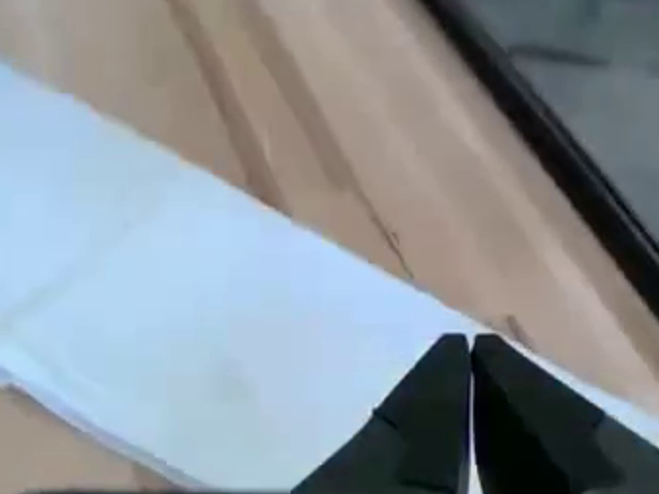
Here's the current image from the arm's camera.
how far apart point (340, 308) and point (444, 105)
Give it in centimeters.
About 17.6 cm
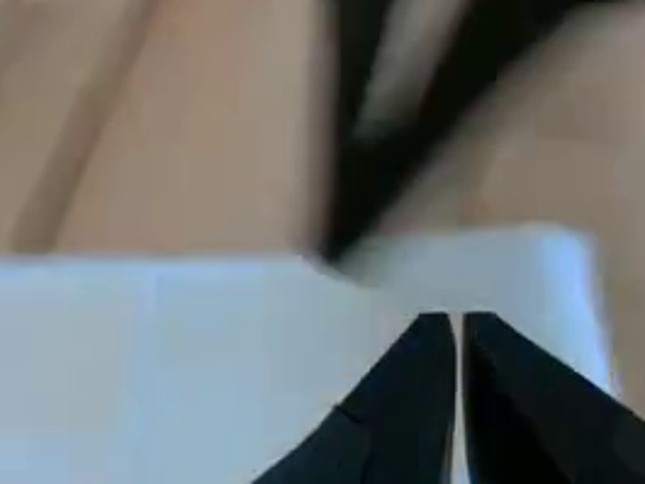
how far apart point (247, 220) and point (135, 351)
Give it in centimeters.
About 4.8 cm
